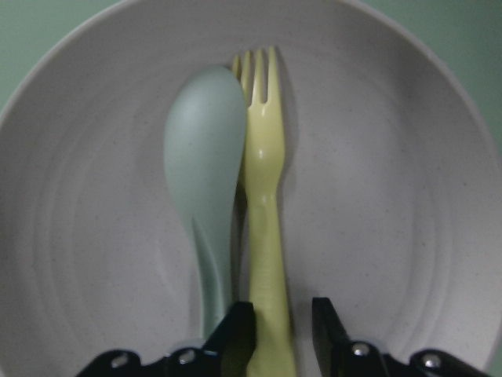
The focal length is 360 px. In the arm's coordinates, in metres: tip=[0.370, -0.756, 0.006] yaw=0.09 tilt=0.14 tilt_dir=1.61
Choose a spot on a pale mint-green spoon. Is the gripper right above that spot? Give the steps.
Pale mint-green spoon: pixel (203, 157)
Where the gripper would land: (279, 320)
Error right in the picture ≈ -0.030 m
Error up in the picture ≈ 0.071 m
Picture right, in the arm's axes = (cos(yaw), sin(yaw)) = (cos(0.09), sin(0.09)) = (0.996, 0.090)
Picture up, in the arm's axes = (-sin(yaw), cos(yaw)) = (-0.090, 0.996)
Move = error right · picture right + error up · picture up = -0.030 · (0.996, 0.090) + 0.071 · (-0.090, 0.996) = (-0.036, 0.068) m
Target = tip + move = (0.370, -0.756) + (-0.036, 0.068) = (0.334, -0.688) m
Length of the move = √((-0.036)² + 0.068²) = 0.077 m
Lined up (within 0.02 m)? 0.077 ≥ 0.02, so no
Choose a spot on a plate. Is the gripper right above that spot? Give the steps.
Plate: pixel (392, 196)
Where the gripper would land: (279, 320)
Error right in the picture ≈ 0.051 m
Error up in the picture ≈ 0.054 m
Picture right, in the arm's axes = (cos(yaw), sin(yaw)) = (cos(0.09), sin(0.09)) = (0.996, 0.090)
Picture up, in the arm's axes = (-sin(yaw), cos(yaw)) = (-0.090, 0.996)
Move = error right · picture right + error up · picture up = 0.051 · (0.996, 0.090) + 0.054 · (-0.090, 0.996) = (0.046, 0.058) m
Target = tip + move = (0.370, -0.756) + (0.046, 0.058) = (0.416, -0.698) m
Length of the move = √(0.046² + 0.058²) = 0.074 m
Lined up (within 0.02 m)? 0.074 ≥ 0.02, so no
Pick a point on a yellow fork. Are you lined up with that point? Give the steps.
Yellow fork: pixel (265, 196)
Where the gripper would land: (279, 320)
Error right in the picture ≈ -0.005 m
Error up in the picture ≈ 0.055 m
Picture right, in the arm's axes = (cos(yaw), sin(yaw)) = (cos(0.09), sin(0.09)) = (0.996, 0.090)
Picture up, in the arm's axes = (-sin(yaw), cos(yaw)) = (-0.090, 0.996)
Move = error right · picture right + error up · picture up = -0.005 · (0.996, 0.090) + 0.055 · (-0.090, 0.996) = (-0.010, 0.054) m
Target = tip + move = (0.370, -0.756) + (-0.010, 0.054) = (0.360, -0.702) m
Length of the move = √((-0.010)² + 0.054²) = 0.055 m
Lined up (within 0.02 m)? 0.055 ≥ 0.02, so no
